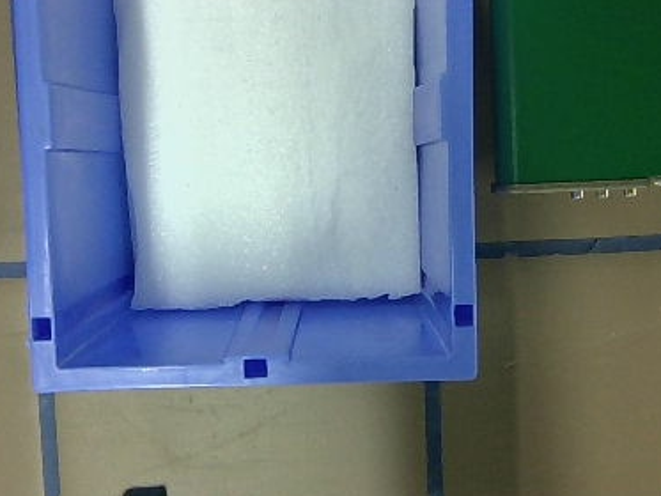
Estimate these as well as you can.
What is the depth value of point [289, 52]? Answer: 465 millimeters
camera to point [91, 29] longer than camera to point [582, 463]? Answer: no
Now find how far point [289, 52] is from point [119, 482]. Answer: 288 millimeters
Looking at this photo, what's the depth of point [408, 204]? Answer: 475 millimeters
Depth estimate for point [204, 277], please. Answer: 477 millimeters
